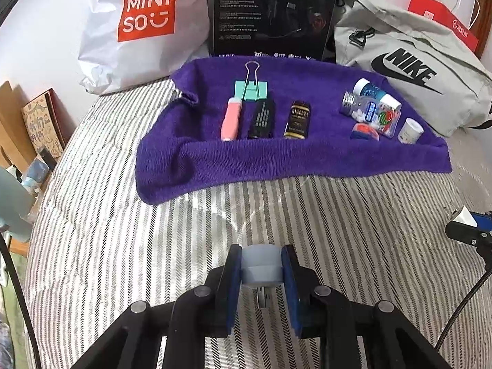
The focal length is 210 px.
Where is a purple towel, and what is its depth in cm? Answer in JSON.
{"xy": [264, 161], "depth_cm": 17.2}
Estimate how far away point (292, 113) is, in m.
0.23
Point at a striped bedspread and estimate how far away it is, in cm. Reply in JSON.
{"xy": [126, 233], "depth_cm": 14.8}
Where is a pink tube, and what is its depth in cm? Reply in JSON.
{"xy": [230, 118], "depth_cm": 20.9}
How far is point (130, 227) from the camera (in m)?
0.15
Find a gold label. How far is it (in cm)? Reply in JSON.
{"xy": [297, 119], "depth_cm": 21.9}
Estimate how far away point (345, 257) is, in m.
0.15
